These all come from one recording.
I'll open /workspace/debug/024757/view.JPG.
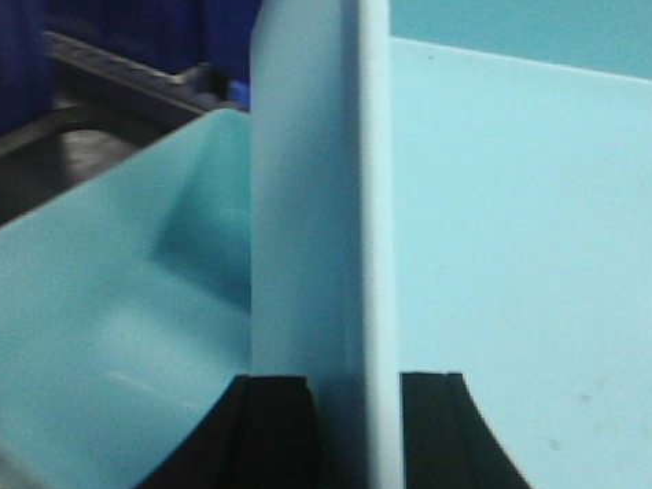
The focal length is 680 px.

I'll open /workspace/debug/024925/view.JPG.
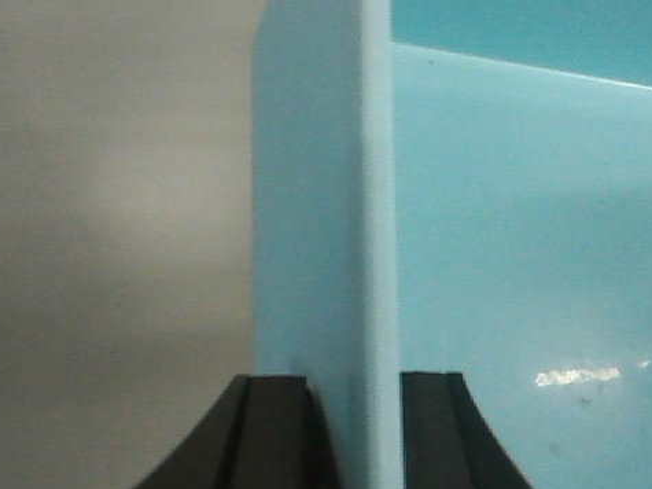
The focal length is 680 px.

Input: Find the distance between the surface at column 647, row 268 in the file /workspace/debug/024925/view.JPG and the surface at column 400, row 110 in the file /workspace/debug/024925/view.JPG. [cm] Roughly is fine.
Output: 10
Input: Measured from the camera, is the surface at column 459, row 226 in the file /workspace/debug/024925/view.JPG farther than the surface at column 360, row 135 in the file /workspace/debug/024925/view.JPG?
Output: yes
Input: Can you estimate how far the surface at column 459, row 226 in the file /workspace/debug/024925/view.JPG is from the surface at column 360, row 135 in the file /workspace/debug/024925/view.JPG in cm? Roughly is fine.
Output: 12
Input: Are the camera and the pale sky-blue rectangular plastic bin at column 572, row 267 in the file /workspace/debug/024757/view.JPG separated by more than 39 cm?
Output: no
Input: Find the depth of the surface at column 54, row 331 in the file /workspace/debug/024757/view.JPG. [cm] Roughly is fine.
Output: 48
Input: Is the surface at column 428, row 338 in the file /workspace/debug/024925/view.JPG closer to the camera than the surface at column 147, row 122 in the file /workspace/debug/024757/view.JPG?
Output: yes
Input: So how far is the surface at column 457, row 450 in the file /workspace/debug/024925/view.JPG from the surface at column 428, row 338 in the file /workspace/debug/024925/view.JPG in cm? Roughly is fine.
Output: 11
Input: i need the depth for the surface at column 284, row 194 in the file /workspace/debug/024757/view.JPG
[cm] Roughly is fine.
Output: 17
